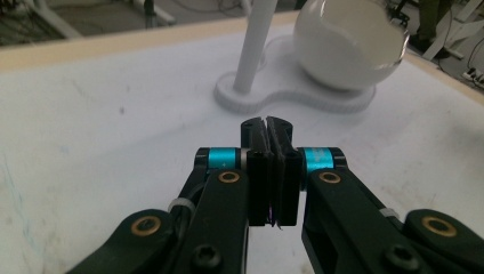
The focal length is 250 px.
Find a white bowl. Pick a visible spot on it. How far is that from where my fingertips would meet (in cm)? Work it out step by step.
Where the fingertips would meet: at (264, 151), depth ~ 11.2 cm
White bowl: at (349, 43), depth ~ 25.0 cm
Forward = object depth - fingertip depth = 25.0 - 11.2 = 13.8 cm
Right of the fingertips ~ 10.0 cm
Down from the fingertips ~ -10.0 cm
Total distance = sqrt(forward**2 + right**2 + down**2) = sqrt(13.8**2 + 10.0**2 + (-10.0)**2) = 19.8 cm
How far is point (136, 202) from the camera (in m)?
0.17
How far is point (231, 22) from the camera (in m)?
0.44
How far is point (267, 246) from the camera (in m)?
0.18
